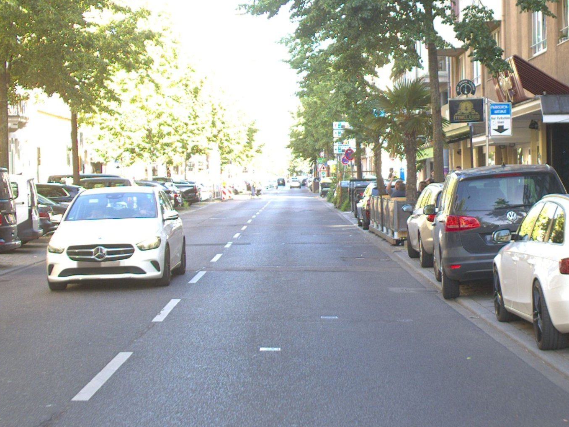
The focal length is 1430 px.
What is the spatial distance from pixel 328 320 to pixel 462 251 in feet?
9.98

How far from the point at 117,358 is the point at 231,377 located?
1554 mm

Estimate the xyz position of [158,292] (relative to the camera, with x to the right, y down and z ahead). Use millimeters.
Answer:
(-1770, 1095, 20153)

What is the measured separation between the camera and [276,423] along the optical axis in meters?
9.11

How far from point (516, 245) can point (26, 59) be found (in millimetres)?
28342

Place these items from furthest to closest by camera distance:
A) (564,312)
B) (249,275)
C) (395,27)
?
1. (395,27)
2. (249,275)
3. (564,312)

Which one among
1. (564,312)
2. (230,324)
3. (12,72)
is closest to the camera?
(564,312)

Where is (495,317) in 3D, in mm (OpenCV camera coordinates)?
(2408, 1185, 16333)

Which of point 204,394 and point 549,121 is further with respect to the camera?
point 549,121

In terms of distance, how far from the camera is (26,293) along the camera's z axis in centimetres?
2114

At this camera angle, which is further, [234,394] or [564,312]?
[564,312]

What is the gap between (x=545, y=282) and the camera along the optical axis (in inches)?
517

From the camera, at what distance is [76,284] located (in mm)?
22405

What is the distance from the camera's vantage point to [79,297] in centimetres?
1965

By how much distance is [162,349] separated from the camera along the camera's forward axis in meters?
13.3

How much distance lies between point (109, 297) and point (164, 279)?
3164 mm

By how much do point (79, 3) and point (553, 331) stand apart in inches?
1031

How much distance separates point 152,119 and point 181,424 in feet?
229

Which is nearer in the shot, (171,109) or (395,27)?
(395,27)

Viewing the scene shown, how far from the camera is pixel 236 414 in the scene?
9480mm

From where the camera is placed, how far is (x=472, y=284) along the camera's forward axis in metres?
18.5

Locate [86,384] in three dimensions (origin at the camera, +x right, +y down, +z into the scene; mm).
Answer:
(-1508, 1287, 10950)

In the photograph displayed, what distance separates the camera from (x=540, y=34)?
42.3 metres
